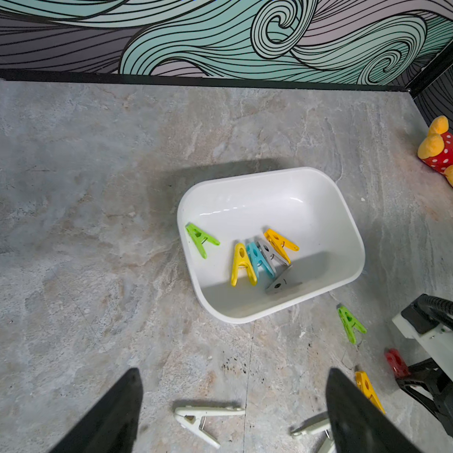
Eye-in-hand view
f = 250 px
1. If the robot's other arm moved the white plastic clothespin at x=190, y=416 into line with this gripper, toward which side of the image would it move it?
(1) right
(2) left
1
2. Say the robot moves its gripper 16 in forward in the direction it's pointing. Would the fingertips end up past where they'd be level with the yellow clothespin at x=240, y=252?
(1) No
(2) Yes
2
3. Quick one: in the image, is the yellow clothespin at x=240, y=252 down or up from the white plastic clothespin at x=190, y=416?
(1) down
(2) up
2
